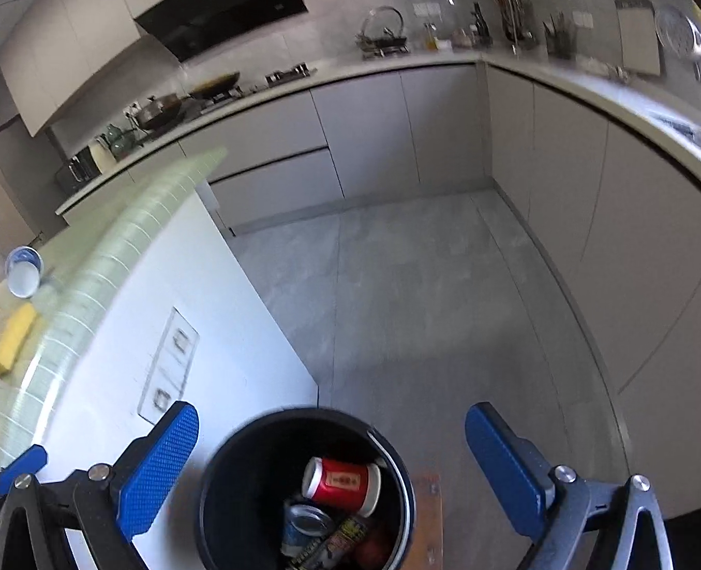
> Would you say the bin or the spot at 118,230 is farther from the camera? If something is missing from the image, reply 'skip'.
spot at 118,230
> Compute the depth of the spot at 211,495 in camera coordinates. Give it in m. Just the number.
0.27
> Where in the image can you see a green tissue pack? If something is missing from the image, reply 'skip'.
skip
